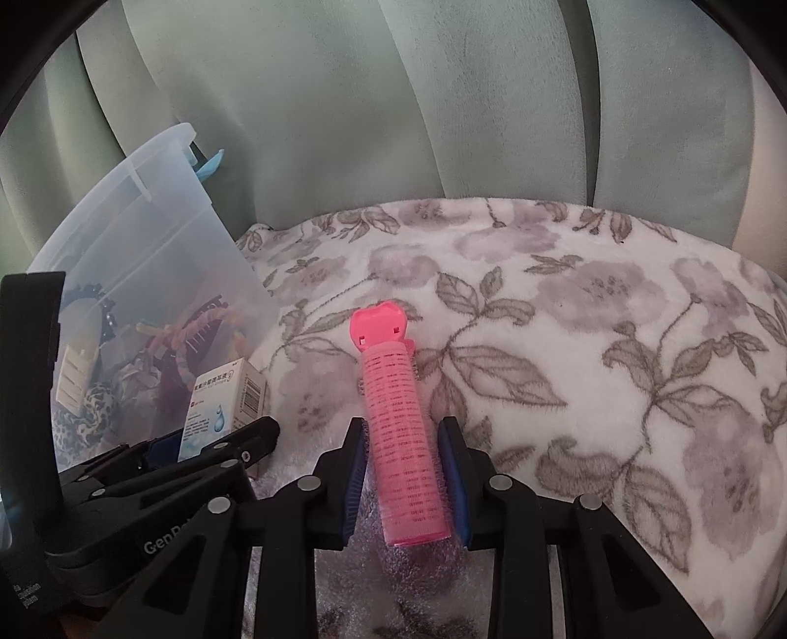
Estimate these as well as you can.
Checking: how far is the blue clip at (209, 165) from my camera right now?
That's 17.3 cm.
Compute the depth of the pink hair roller clip at (399, 428) in camera coordinates.
I'd estimate 10.9 cm.
How wide do my fingers need to spread to hold the pink hair roller clip at (399, 428)?
Around 2.3 cm across.
What is the true 3D distance from the floral blanket at (615, 344) to the blue clip at (209, 165)?
Roughly 29.4 cm.
